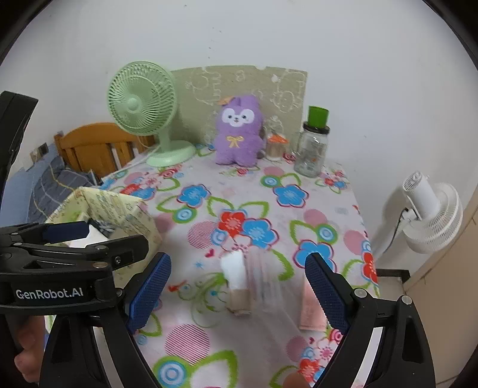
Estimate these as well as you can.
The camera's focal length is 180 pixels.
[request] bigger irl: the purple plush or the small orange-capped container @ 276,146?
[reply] the purple plush
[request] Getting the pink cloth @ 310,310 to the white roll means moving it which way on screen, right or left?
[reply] left
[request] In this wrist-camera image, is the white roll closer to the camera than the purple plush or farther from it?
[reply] closer
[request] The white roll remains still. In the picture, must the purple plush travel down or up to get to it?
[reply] down
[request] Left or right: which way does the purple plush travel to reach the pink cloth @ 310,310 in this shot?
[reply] right
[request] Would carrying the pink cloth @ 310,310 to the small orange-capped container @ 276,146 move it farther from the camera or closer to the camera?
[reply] farther
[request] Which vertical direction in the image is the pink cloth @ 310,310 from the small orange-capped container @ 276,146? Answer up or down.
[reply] down
